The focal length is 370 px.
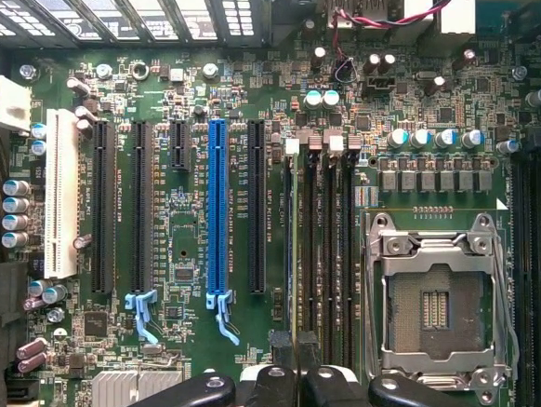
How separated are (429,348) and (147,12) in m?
0.220

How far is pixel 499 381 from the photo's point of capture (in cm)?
19.1

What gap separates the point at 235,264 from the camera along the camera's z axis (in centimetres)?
19.8

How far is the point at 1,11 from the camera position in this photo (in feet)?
0.547

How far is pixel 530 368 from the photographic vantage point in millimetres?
192

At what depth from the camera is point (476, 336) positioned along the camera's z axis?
19.4 cm

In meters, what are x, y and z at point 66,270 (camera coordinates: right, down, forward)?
(-0.105, 0.034, 0.189)

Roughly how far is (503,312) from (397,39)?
157mm

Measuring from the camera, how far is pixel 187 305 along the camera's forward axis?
198 mm

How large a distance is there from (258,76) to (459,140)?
116 millimetres

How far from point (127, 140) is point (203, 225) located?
0.205 feet

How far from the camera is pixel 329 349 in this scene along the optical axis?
0.194 meters

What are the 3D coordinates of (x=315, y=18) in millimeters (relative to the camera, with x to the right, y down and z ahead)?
(24, -99, 194)

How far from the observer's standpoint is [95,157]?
192 millimetres

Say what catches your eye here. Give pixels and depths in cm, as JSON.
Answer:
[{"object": "motherboard", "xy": [169, 341], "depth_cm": 19.7}, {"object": "empty processor socket", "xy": [435, 300], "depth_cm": 19.4}]
